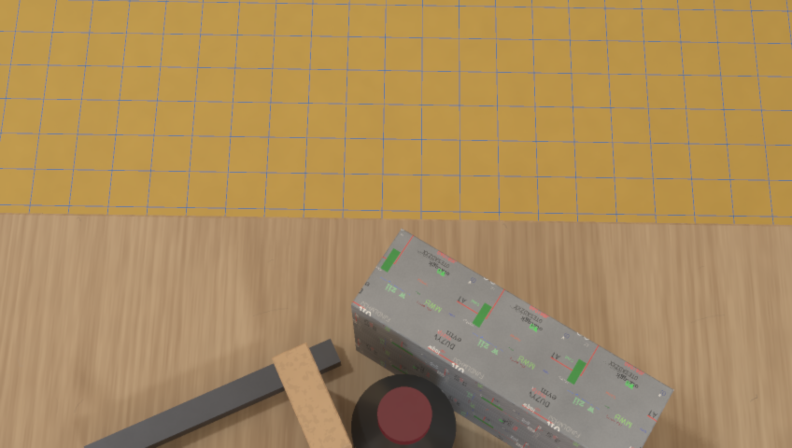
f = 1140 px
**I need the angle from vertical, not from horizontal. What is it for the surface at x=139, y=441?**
90°

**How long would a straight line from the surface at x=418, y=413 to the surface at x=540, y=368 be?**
7.6 cm

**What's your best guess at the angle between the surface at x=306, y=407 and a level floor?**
0°

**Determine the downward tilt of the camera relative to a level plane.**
70°

